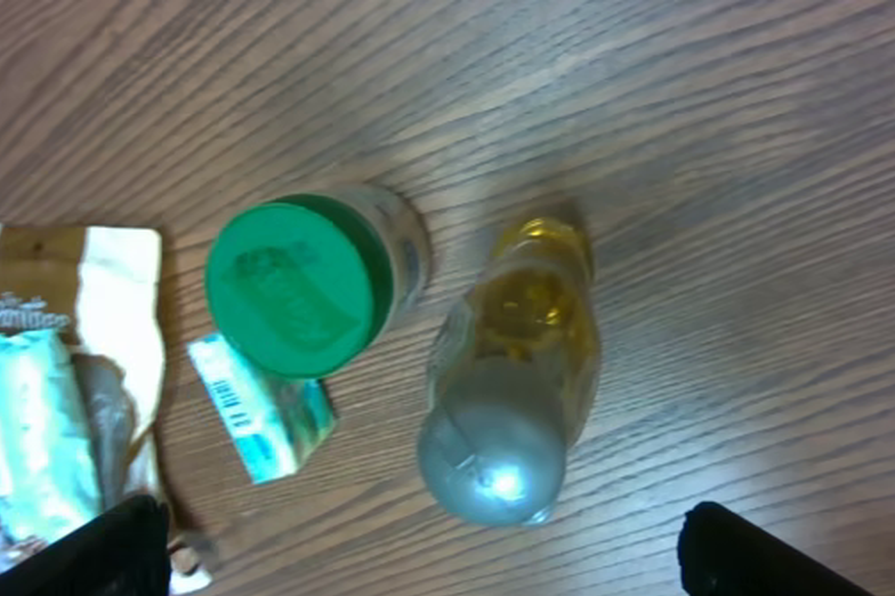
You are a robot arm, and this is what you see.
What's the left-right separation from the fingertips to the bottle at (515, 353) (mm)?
Roughly 16 millimeters right.
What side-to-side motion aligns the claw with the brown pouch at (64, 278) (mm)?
Something like 201 millimeters left.
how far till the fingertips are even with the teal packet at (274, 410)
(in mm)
154 millimeters or so.
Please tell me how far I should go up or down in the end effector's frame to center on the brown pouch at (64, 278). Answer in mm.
Move the gripper 36 millimeters down.
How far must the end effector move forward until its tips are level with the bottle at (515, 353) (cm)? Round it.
About 4 centimeters, forward only.
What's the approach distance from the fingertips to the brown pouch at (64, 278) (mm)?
It's 211 millimeters.
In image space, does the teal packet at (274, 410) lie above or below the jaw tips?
In the image, the teal packet at (274, 410) is above the jaw tips.
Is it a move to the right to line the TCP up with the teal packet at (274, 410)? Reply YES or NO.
NO
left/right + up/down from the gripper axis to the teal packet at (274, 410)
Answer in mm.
You'd move 79 millimeters left and 79 millimeters down.
